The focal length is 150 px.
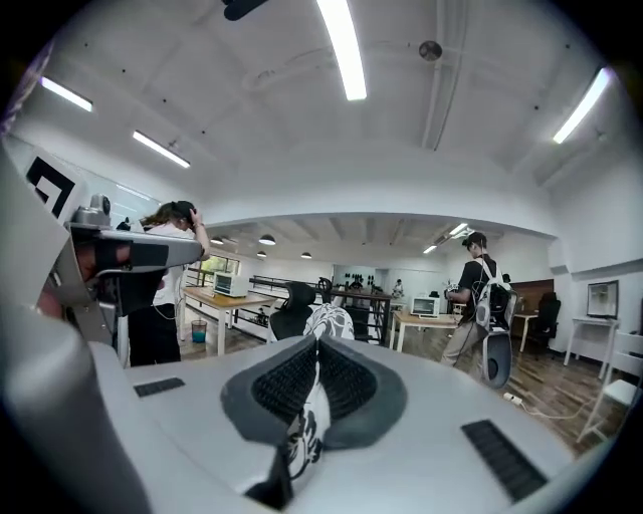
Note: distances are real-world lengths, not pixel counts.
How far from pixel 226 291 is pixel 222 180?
3048 millimetres

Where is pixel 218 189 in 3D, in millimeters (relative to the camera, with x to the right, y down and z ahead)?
(-2519, -1691, 3078)

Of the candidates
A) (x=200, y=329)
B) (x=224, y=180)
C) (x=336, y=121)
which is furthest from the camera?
(x=224, y=180)

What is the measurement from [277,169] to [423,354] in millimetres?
4136

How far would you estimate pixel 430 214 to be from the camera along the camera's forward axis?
5.502 ft

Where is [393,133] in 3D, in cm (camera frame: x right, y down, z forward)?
(111.9, -198.2, 185.3)

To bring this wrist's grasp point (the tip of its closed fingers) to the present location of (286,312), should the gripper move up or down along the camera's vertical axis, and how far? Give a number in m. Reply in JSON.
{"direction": "down", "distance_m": 0.276}

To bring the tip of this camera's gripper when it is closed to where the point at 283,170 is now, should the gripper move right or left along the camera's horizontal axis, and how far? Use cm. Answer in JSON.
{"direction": "left", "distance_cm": 69.2}

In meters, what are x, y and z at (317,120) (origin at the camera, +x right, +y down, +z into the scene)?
(-0.067, -2.173, 1.903)

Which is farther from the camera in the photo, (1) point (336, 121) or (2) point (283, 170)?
(2) point (283, 170)

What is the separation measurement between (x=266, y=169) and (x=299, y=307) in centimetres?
283.7

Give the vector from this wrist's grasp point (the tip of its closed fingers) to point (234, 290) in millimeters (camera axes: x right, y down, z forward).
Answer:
(-1010, 318, 1493)

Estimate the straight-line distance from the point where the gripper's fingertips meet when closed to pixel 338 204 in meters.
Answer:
2.152

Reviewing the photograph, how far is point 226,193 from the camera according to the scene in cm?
292.5

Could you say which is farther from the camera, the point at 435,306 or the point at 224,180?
the point at 224,180

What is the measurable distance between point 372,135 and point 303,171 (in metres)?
1.293

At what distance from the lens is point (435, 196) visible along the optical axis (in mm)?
1681

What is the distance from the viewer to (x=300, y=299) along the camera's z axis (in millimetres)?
940

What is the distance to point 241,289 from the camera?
1.710m

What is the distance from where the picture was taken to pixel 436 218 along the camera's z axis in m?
1.713

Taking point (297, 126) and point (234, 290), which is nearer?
point (234, 290)

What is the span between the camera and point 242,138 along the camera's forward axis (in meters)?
2.223

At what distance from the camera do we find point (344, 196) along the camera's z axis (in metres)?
2.072

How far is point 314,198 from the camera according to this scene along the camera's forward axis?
2206 mm

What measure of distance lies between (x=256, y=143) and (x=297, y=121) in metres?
0.973

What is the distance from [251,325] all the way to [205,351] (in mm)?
1083

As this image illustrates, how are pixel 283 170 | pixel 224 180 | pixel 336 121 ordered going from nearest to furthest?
pixel 336 121 < pixel 283 170 < pixel 224 180
